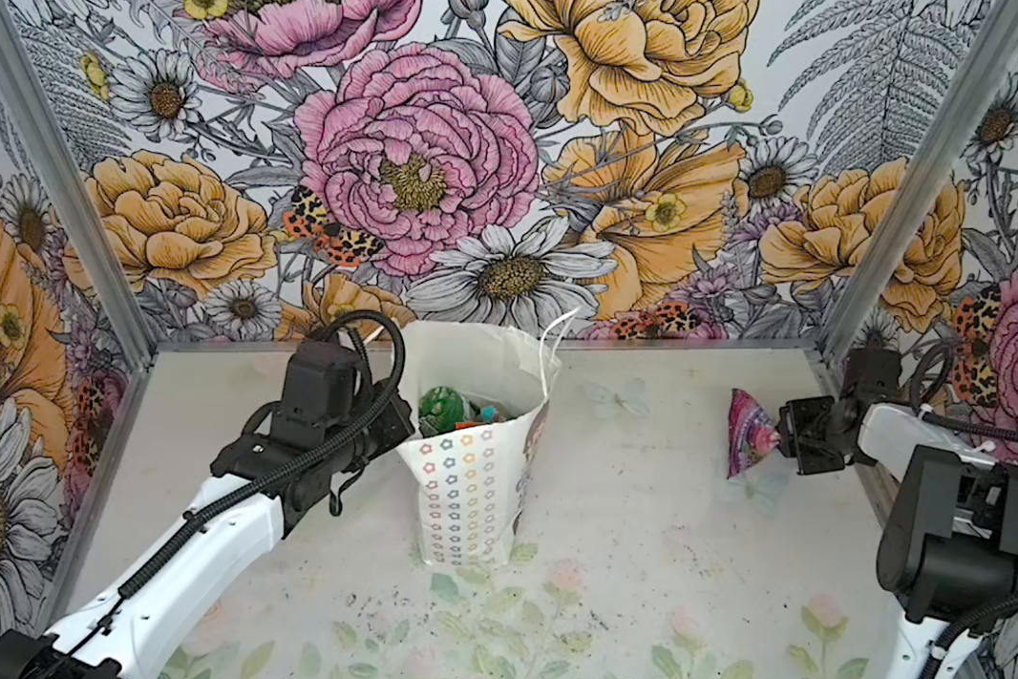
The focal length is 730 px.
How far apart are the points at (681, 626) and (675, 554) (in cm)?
10.4
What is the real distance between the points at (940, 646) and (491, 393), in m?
0.59
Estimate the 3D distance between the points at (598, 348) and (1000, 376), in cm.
57.4
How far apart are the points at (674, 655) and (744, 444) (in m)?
0.32
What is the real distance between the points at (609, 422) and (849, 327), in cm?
45.9
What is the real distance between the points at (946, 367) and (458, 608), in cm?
67.8
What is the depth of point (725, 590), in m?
0.95
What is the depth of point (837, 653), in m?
0.90
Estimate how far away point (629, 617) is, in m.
0.93
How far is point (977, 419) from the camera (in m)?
0.94
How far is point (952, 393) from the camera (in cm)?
98.9
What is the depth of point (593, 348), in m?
1.28
